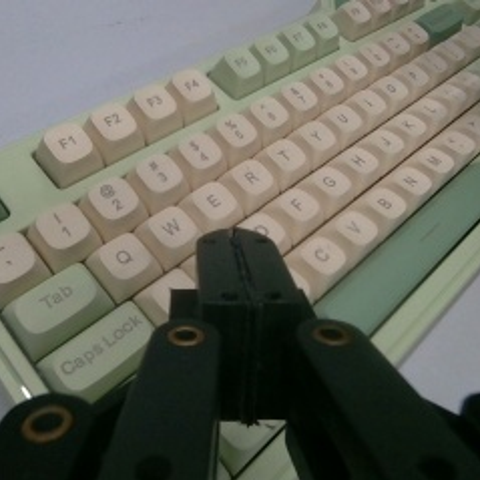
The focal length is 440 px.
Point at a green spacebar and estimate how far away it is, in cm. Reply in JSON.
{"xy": [360, 302], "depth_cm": 13.8}
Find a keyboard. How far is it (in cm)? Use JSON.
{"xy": [352, 139], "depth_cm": 18.3}
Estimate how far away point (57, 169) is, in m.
0.148
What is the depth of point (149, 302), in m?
0.128
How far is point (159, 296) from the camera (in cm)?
12.9
